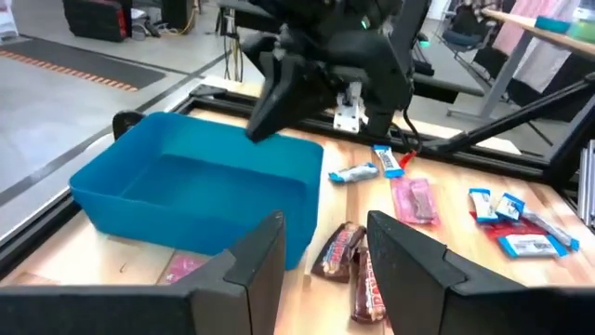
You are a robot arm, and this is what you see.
- the blue bin at column 182, row 186 range from camera: 0.413 metres
- the pink packet at column 412, row 191 range from camera: 0.485 metres
- required lateral move for the pink packet at column 412, row 191: Right
- the blue bin at column 182, row 186 sideways correction: Left by 0.173 metres
